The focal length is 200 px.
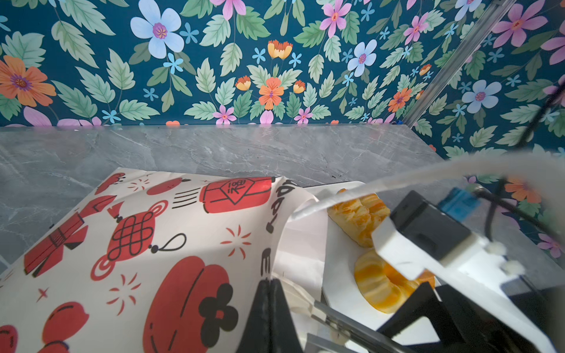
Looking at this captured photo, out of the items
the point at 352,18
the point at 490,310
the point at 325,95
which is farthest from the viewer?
the point at 325,95

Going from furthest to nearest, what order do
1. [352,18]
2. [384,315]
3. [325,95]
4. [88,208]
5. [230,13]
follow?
1. [325,95]
2. [352,18]
3. [230,13]
4. [384,315]
5. [88,208]

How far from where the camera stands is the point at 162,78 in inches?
16.93

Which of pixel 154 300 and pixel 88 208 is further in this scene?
pixel 88 208

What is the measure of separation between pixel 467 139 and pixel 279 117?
0.619 meters

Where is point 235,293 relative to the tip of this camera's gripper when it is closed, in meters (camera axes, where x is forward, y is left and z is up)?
(0.024, 0.021, -0.013)

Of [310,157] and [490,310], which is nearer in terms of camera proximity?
[490,310]

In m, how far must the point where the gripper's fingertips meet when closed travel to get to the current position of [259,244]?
0.040

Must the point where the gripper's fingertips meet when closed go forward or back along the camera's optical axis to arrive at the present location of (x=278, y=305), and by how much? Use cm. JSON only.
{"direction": "back", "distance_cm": 1.9}

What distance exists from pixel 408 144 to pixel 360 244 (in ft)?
1.576

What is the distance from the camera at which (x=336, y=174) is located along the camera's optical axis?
19.41 inches

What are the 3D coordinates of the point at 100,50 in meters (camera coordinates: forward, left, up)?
(0.364, 0.317, 0.223)

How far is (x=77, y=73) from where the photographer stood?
377 millimetres

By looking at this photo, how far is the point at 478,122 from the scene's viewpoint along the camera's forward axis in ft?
2.006

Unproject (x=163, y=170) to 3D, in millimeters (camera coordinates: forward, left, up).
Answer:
(392, 215, 16)

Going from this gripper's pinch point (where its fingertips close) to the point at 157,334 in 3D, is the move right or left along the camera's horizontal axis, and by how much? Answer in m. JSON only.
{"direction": "left", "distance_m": 0.067}

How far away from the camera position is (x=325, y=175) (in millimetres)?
485

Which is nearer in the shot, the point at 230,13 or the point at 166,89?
the point at 230,13

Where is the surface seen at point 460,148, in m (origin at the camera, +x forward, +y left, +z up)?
(0.659, -0.635, 0.096)

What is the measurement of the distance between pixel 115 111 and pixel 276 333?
55.2cm

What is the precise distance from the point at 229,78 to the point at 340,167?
34.7 centimetres

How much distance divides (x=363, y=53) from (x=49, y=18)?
65.1cm

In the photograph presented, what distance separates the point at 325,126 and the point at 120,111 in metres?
0.542

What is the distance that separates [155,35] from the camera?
37.6 centimetres

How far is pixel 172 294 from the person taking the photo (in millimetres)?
129

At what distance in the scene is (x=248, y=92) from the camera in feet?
1.681

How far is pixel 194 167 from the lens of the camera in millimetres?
413
